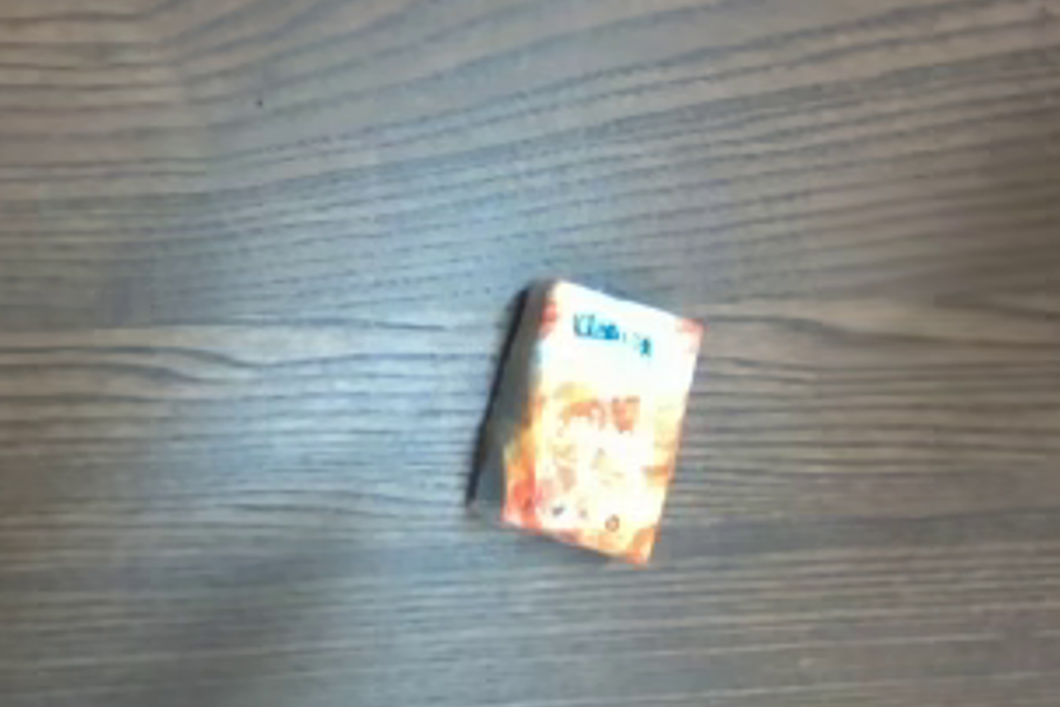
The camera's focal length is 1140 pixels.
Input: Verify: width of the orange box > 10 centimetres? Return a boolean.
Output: False
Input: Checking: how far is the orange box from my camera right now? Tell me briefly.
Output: I'd estimate 33.6 centimetres.
